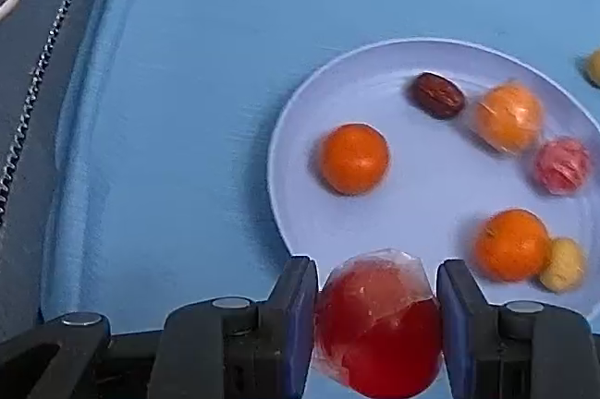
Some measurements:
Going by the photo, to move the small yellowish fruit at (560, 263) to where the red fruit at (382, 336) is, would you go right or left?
Left

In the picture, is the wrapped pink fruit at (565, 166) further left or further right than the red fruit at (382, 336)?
Right

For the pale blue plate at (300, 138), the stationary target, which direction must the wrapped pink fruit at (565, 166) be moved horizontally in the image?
Left

